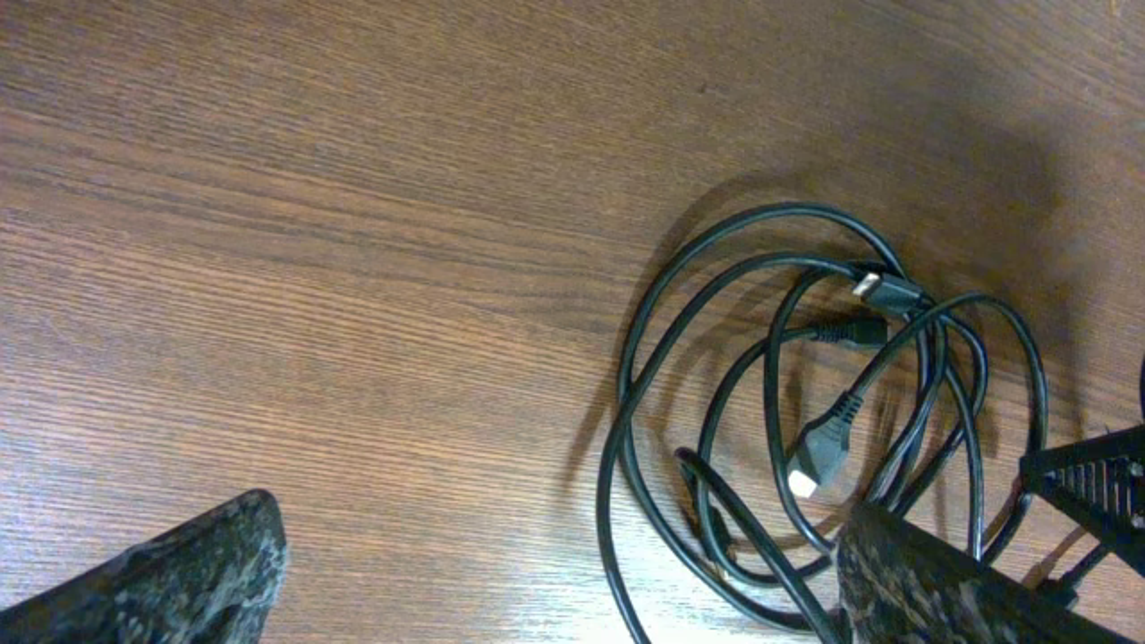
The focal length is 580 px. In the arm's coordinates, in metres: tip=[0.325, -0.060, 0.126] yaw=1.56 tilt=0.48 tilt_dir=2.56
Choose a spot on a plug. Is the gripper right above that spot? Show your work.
Plug: at (816, 457)
Where the gripper would land: (477, 388)
Error right in the image: about 0.151 m
Error up in the image: about -0.036 m
Image right, in the arm's axes = (cos(yaw), sin(yaw)) = (cos(1.56), sin(1.56)) = (0.011, 1.000)
Image up, in the arm's axes = (-sin(yaw), cos(yaw)) = (-1.000, 0.011)
Move = error right * image right + error up * image up = 0.151 * (0.011, 1.000) + (-0.036) * (-1.000, 0.011) = (0.038, 0.151) m
Goal = tip + move = (0.325, -0.060) + (0.038, 0.151) = (0.363, 0.091) m
Length of the move = sqrt(0.038^2 + 0.151^2) = 0.156 m
Lined up (within 0.02 m)? 0.156 >= 0.02, so no
